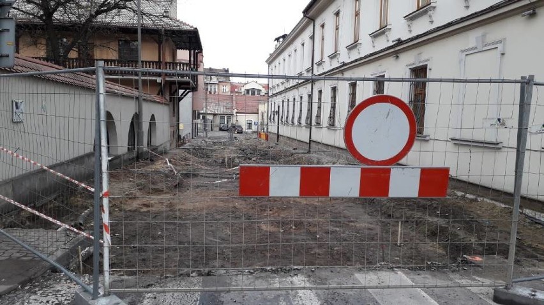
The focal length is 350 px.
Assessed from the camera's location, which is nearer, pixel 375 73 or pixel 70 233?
pixel 70 233

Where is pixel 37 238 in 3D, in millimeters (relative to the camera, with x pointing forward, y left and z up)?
(4945, 3297, -1219)

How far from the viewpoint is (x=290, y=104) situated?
4477 mm

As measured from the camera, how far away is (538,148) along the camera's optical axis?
20.9 ft

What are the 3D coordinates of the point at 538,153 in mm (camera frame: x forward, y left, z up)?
(6355, -4827, -17)

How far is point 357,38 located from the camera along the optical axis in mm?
15078

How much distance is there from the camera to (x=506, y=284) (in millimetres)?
3604

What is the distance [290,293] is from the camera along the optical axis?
368cm

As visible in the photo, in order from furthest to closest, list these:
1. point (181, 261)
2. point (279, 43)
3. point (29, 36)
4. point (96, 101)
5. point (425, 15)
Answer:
1. point (279, 43)
2. point (29, 36)
3. point (425, 15)
4. point (181, 261)
5. point (96, 101)

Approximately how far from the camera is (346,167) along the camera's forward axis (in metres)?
3.45

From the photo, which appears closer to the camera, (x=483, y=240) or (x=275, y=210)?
(x=483, y=240)

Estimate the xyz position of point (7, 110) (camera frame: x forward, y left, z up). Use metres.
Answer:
(5.89, 4.44, 0.71)

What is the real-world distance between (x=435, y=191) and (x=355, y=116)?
1159 millimetres

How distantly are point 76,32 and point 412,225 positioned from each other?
68.0 ft

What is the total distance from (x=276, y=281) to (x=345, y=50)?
14.1m

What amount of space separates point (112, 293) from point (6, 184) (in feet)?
13.0

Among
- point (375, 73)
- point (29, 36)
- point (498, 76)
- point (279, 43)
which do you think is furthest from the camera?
point (279, 43)

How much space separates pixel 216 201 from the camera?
29.9 ft

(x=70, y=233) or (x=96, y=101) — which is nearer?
(x=96, y=101)

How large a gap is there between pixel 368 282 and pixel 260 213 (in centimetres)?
451

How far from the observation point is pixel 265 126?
168 inches

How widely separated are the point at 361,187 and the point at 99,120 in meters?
2.51

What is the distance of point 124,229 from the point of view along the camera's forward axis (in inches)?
253
